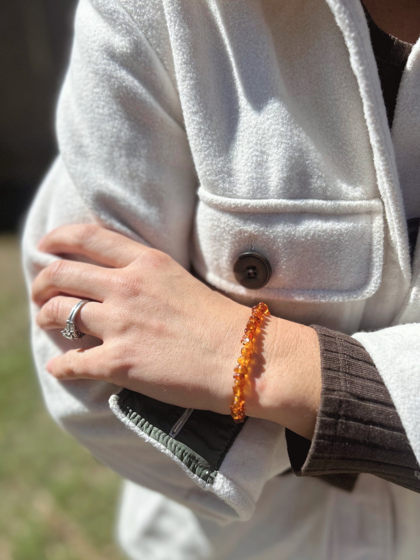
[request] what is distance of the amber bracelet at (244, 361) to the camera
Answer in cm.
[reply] Maybe 31.1 cm.
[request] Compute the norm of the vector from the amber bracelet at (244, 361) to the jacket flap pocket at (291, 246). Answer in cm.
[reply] About 6.6 cm.
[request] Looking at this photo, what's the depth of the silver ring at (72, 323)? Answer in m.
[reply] I'd say 0.338 m.
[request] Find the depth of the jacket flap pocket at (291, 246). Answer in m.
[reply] Roughly 0.321 m.
